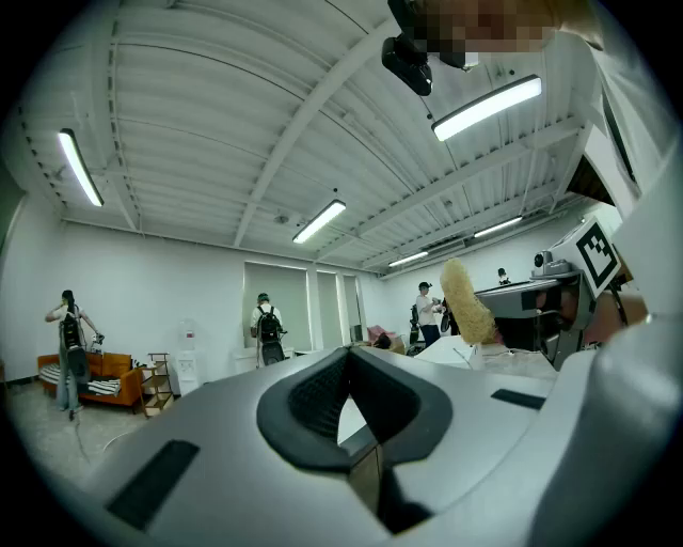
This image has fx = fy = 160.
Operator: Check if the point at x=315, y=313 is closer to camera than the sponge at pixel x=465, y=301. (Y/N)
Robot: N
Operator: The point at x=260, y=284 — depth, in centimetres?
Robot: The point at x=260, y=284 sits about 310.0 cm away.
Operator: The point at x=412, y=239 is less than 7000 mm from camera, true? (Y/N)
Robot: Y
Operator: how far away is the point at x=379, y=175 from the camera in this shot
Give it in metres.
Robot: Roughly 1.881 m.
